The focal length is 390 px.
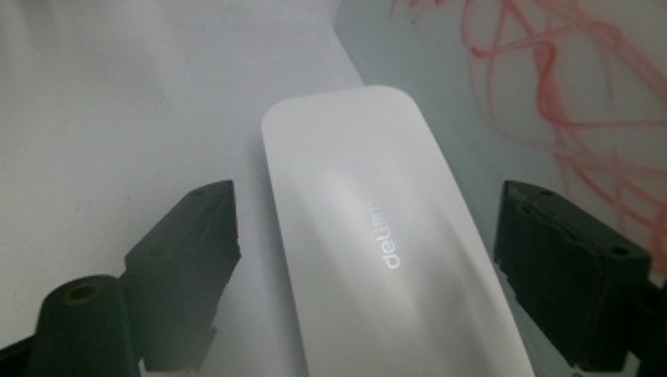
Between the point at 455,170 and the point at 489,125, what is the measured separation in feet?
0.073

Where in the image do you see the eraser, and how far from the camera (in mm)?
[375, 253], 117 mm

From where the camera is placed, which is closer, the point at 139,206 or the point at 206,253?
the point at 206,253

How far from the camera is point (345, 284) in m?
0.114

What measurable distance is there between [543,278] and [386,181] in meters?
0.064

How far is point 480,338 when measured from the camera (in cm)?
10.9

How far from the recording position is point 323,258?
0.386 feet

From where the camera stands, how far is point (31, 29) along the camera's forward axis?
0.642 feet

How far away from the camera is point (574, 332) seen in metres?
0.066

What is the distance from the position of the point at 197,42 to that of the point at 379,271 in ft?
0.498

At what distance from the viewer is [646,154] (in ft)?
0.314

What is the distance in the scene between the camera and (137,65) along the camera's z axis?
188 mm

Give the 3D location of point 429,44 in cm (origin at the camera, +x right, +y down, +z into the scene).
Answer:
(3.7, -5.6, 15.0)

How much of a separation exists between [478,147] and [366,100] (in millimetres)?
46

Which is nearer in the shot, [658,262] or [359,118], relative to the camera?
[658,262]

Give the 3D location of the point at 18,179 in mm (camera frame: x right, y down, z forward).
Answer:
(-128, -4, 158)

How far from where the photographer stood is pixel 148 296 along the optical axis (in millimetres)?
65

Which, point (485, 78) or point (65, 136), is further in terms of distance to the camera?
point (65, 136)
